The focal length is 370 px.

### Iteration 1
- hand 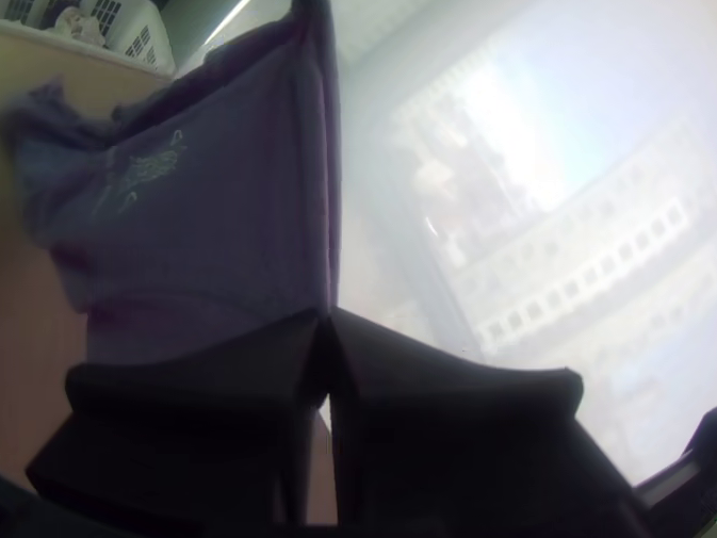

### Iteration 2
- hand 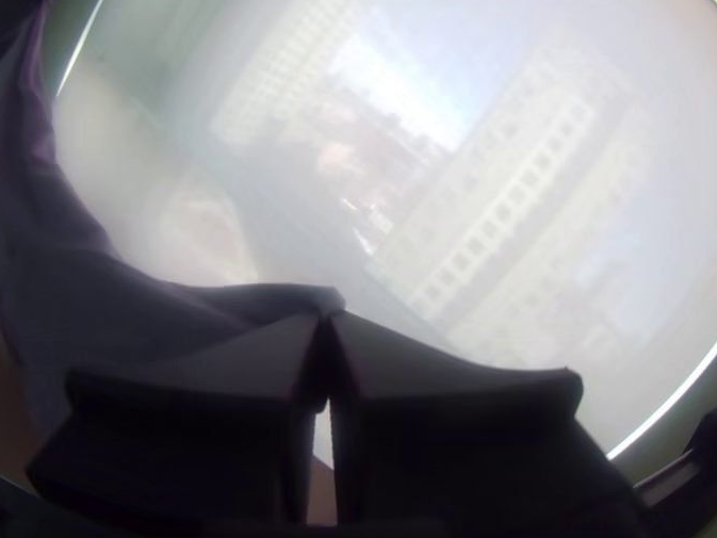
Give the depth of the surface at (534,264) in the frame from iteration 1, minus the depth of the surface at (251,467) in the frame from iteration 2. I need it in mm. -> 589mm
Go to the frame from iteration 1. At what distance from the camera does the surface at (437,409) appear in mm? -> 41mm
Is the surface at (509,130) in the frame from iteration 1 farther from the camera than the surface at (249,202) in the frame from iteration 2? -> no
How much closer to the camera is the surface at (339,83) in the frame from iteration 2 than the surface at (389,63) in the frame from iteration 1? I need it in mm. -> 97mm
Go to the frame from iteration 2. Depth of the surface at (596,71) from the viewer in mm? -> 482mm
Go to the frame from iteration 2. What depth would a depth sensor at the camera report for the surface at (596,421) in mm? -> 616mm
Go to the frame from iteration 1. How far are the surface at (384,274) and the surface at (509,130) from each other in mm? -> 394mm
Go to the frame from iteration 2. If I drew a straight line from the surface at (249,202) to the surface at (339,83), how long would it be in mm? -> 318mm
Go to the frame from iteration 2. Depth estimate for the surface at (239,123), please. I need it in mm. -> 722mm
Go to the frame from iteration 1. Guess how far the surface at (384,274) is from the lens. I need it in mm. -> 786mm
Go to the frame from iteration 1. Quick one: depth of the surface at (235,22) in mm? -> 908mm
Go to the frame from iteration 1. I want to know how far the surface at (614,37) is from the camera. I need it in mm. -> 472mm
